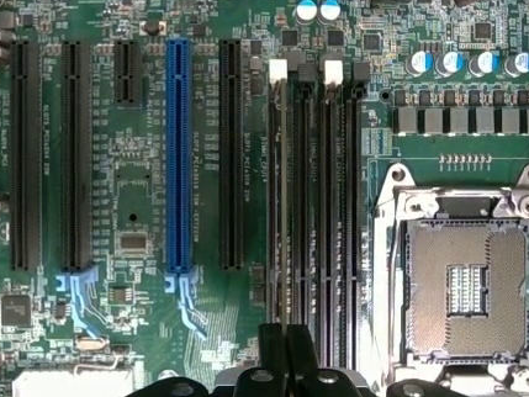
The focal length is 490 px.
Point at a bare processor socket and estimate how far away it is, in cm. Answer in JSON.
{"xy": [466, 282], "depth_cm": 19.7}
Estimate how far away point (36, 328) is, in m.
0.20
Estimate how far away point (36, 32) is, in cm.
19.7
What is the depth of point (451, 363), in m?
0.20
